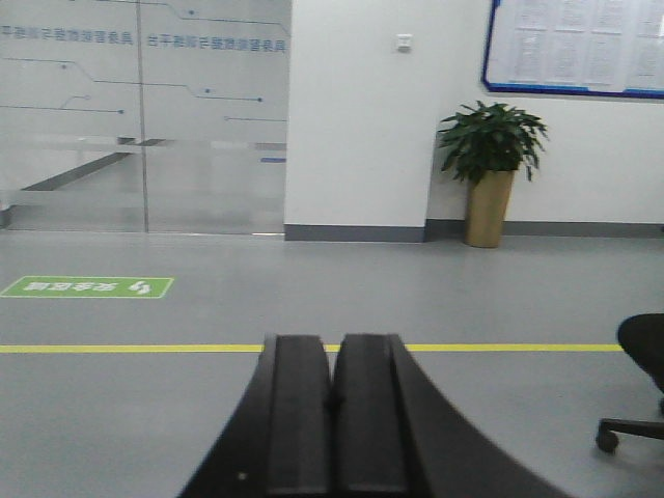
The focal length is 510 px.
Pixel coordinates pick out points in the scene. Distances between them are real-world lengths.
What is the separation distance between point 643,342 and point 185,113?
8.949 feet

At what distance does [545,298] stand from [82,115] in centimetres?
288.1

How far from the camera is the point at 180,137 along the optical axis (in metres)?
3.223

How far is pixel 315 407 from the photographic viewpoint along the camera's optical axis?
9.8cm

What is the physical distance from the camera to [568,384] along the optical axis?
1.863 metres

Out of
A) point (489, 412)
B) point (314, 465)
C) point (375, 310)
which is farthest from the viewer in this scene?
point (375, 310)

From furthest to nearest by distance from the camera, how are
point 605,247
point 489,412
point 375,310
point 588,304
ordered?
point 605,247 → point 588,304 → point 375,310 → point 489,412

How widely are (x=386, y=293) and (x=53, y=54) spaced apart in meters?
2.415

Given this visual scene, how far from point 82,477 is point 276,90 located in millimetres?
2425

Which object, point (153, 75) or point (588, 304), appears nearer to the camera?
point (588, 304)

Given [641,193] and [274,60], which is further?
[641,193]

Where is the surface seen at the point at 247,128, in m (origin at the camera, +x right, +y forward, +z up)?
(-0.540, 3.238, 0.666)

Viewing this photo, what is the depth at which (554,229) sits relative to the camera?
12.399ft

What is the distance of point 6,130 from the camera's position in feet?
10.309

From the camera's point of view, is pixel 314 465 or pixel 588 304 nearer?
pixel 314 465

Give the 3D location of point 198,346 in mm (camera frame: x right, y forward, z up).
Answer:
(-527, 2014, -447)

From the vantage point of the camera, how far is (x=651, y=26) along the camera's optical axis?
11.349 feet

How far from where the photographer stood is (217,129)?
3.227 m

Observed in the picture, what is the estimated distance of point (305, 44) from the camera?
3103 mm

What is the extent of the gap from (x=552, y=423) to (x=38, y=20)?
10.965 ft

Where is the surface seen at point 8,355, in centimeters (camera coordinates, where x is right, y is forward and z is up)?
(-119.1, 188.5, -45.1)

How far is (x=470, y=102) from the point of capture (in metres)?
3.494

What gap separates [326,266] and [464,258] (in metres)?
0.888
